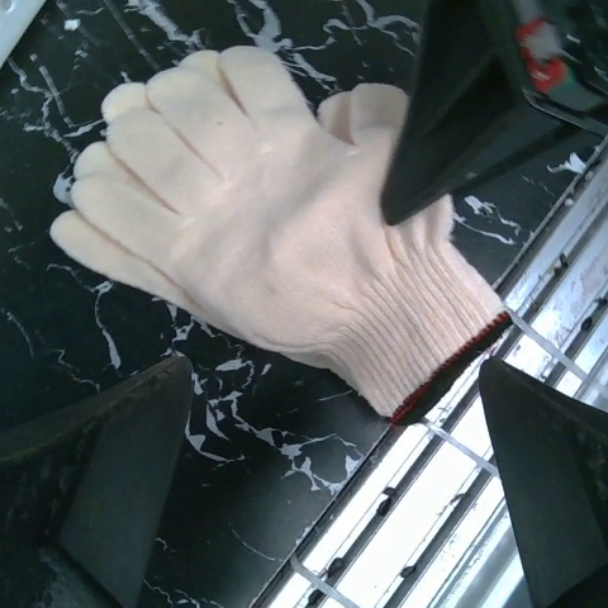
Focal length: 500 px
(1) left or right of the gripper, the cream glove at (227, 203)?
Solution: Confirmed: left.
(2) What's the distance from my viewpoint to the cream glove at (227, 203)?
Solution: Approximately 23.2 cm.
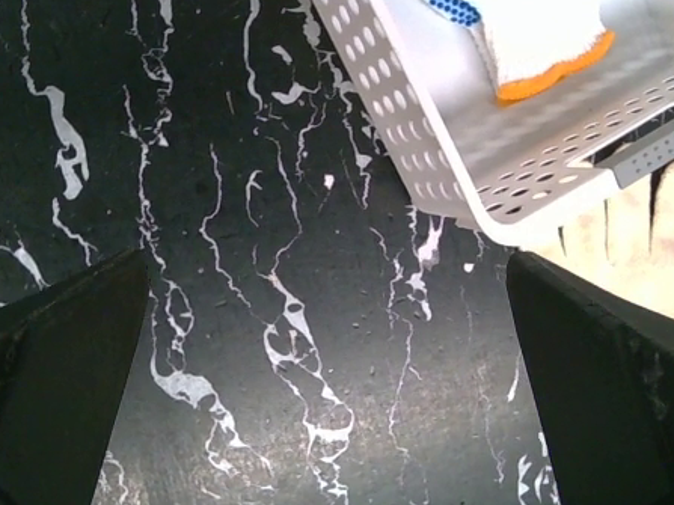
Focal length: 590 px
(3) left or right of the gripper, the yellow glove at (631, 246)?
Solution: Confirmed: right.
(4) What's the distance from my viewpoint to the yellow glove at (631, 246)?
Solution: Approximately 34.0 cm.
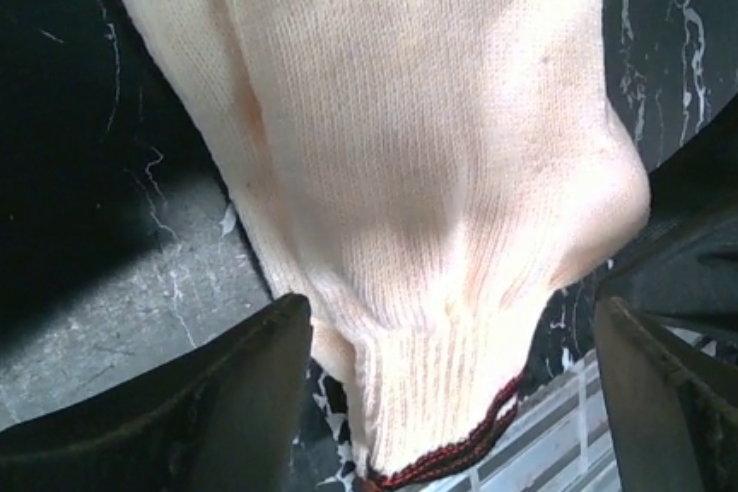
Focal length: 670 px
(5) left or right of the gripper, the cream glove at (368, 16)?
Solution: Confirmed: left.
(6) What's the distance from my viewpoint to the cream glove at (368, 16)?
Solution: Approximately 15.5 cm.
